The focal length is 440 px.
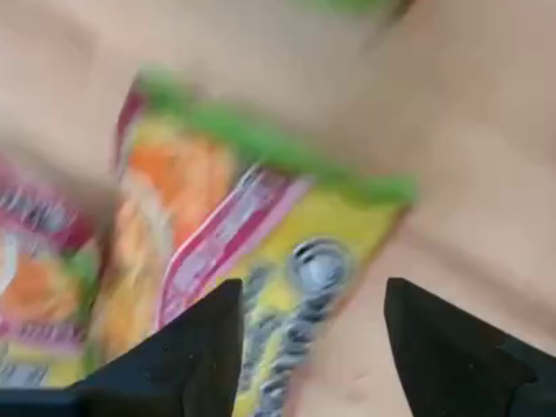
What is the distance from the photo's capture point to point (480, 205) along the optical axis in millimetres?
170

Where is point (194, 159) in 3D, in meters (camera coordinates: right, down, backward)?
(-0.029, -0.017, -0.157)

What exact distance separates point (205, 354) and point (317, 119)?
12.8cm

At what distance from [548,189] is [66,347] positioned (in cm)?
21.7

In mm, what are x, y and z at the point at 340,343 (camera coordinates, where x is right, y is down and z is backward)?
(29, 62, -202)

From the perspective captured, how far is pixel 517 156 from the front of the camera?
0.16 m

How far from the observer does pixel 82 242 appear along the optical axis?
7.26 inches

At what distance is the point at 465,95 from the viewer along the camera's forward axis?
16.2 cm

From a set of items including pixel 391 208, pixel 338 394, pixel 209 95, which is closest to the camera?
pixel 391 208

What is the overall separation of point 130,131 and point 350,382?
14.6cm

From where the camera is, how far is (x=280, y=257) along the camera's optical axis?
0.490 feet

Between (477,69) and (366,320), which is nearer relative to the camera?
(477,69)

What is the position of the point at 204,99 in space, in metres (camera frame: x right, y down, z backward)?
(-0.031, -0.046, -0.190)

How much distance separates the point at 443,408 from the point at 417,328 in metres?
0.01

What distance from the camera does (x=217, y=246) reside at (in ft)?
0.51

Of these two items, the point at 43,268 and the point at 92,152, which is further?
the point at 92,152

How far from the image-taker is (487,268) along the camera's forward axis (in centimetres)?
17.5

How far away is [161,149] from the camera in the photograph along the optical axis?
159mm

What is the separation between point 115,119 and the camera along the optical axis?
8.08 inches

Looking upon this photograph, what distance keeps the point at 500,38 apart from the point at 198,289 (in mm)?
137

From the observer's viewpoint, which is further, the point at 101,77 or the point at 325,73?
the point at 101,77

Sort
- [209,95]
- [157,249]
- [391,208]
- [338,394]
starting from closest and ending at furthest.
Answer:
[391,208], [157,249], [209,95], [338,394]
